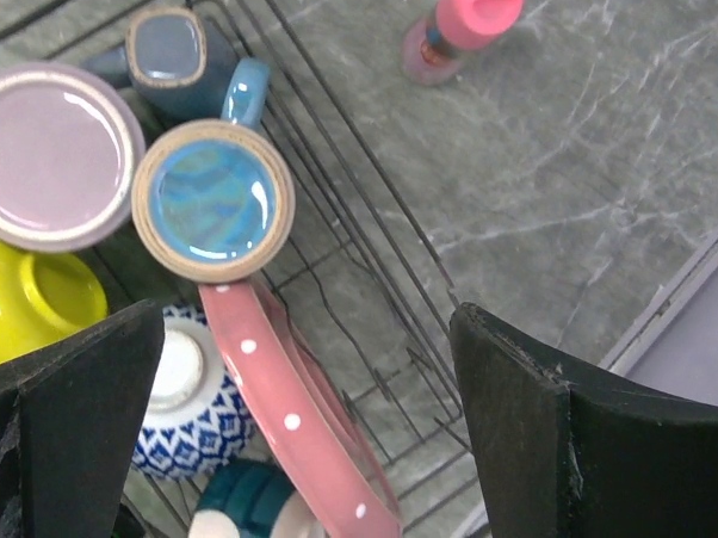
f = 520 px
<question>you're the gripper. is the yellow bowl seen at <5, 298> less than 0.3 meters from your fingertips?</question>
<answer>Yes.</answer>
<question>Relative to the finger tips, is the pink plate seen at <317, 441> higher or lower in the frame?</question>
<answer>Lower.</answer>
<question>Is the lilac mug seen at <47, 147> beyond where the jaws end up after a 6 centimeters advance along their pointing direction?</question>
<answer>Yes.</answer>
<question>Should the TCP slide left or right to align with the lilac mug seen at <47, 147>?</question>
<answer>left</answer>
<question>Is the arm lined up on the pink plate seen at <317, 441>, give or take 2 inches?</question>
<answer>No.</answer>
